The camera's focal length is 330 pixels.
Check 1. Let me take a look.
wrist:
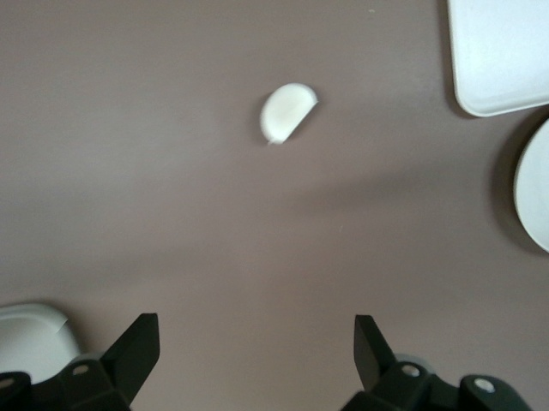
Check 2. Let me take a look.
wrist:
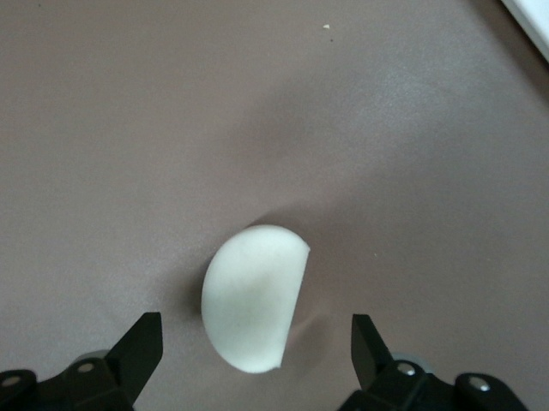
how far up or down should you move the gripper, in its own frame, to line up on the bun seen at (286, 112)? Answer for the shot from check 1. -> 0.146 m up
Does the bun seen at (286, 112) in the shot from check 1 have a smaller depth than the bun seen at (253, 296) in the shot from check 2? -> Nope
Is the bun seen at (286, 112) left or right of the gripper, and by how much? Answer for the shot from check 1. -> 0.020 m right
